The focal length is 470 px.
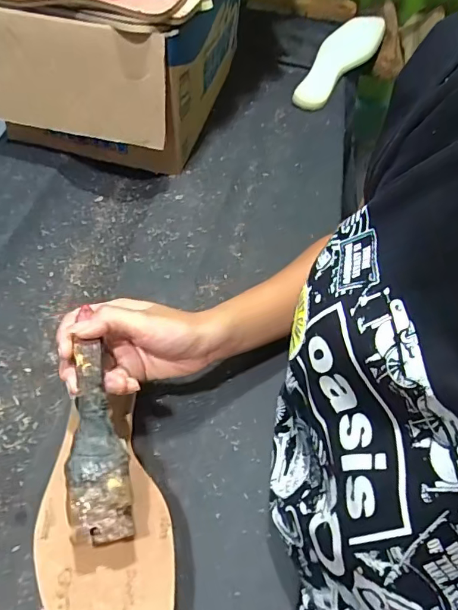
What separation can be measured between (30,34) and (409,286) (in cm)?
46.7

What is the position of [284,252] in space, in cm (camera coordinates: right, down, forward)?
(6.4, -6.1, 54.4)

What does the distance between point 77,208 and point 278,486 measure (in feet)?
1.420

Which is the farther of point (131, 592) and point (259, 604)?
point (259, 604)

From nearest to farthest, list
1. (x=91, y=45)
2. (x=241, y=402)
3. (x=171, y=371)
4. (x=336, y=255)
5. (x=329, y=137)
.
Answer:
(x=336, y=255), (x=171, y=371), (x=241, y=402), (x=91, y=45), (x=329, y=137)

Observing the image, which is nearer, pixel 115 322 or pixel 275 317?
pixel 115 322

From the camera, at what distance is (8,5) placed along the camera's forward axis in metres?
0.485

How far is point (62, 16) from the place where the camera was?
485mm

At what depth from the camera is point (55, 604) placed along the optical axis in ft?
0.941

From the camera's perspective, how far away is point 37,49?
49.0 centimetres

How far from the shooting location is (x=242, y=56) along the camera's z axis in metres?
0.767

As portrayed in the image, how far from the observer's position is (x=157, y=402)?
43.0cm

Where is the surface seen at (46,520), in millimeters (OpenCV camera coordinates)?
(-124, 147, 321)

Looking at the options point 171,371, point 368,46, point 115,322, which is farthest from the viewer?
point 368,46

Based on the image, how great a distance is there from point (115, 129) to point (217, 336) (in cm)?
30.0

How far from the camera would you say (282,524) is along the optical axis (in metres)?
0.324

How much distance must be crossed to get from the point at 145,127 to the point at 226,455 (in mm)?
362

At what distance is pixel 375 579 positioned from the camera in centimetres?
21.9

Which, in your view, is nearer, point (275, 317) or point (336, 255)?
point (336, 255)

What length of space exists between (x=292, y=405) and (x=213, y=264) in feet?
0.796

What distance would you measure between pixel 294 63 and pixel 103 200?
0.409 metres

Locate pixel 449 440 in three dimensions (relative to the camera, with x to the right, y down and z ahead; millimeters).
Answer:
(100, 62, 214)

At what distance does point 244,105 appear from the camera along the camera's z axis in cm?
69.3
